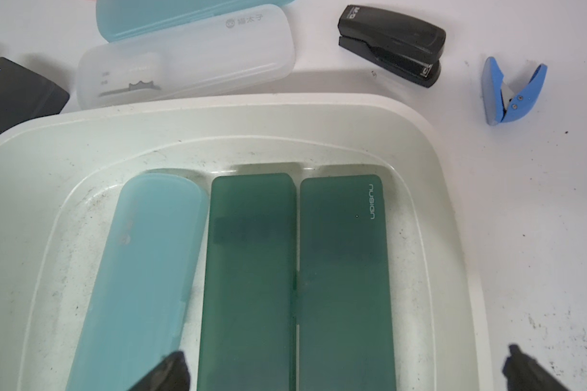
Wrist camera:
**Can you tell me which way the gripper should slide sideways to avoid the blue clip?**
Left

**How far should the black stapler @ (394,39) move left/right, up/down and forward/back, in the camera's frame, to reach where the blue clip @ (503,109) is? A rough figure will do.**
Right by 96 mm / down by 59 mm / back by 4 mm

